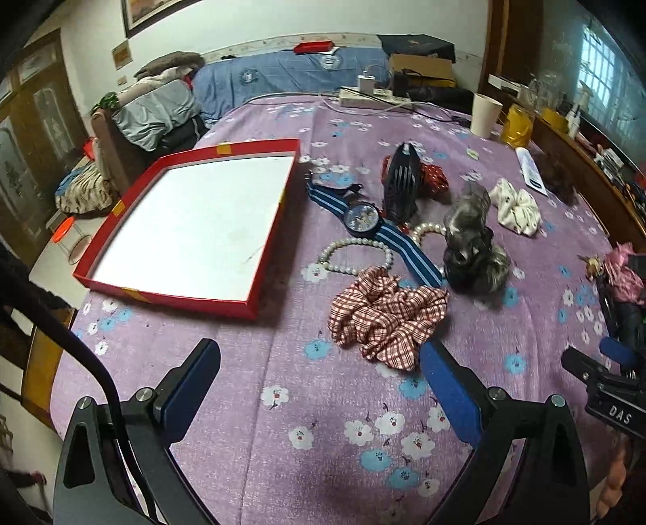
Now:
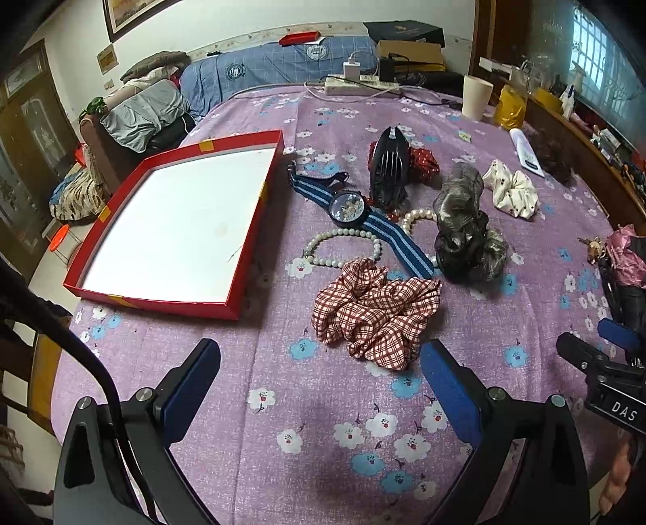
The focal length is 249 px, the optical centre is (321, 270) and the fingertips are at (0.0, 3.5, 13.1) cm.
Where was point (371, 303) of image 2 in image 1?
[384, 308]
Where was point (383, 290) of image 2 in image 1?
[396, 296]
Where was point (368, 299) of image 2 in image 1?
[381, 304]
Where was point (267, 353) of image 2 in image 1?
[281, 352]
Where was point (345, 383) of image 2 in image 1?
[356, 382]
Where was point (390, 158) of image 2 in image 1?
[403, 173]
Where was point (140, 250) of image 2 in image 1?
[154, 246]
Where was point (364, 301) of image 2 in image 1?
[377, 306]
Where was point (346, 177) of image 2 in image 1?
[360, 189]
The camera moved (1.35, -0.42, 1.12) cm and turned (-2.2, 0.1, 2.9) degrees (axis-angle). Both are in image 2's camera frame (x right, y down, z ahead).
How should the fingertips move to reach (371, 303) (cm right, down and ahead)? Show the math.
In image 1: (384, 308)
Lens distortion: too large to triangulate
Depth by eye ≈ 17.7 cm
Right of the camera = (x − centre x) × depth / focal length = (371 − 321) × 17.7 / 249 = 3.6 cm
Down from the camera = (y − centre y) × depth / focal length = (303 − 270) × 17.7 / 249 = 2.3 cm
Offset = (right, down, depth) − fingertips = (3.6, 2.3, 17.7) − (0.0, 3.5, 13.1) = (3.6, -1.2, 4.6) cm
Is that point where the fingertips would close? no
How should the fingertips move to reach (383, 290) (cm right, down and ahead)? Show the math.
In image 1: (396, 296)
Lens distortion: too large to triangulate
Depth by eye ≈ 16.6 cm
Right of the camera ≈ 4.3 cm
Down from the camera ≈ 1.4 cm
Offset = (right, down, depth) − fingertips = (4.3, 1.4, 16.6) − (0.0, 3.5, 13.1) = (4.3, -2.1, 3.5) cm
Is that point where the fingertips would close? no
